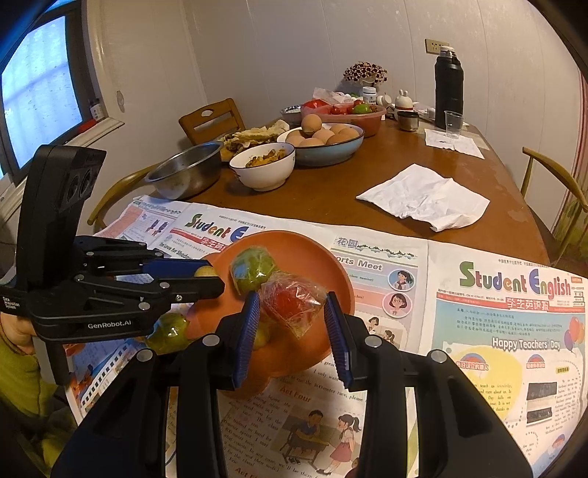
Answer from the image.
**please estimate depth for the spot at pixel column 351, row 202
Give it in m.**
0.309 meters

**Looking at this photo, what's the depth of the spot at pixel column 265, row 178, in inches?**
13.3 inches

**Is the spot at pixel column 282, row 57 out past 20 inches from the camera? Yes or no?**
Yes

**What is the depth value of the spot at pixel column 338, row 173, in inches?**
15.1 inches

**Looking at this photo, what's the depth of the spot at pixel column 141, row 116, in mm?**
850 millimeters

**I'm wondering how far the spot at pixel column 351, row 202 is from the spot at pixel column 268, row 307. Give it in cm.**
23.6 centimeters

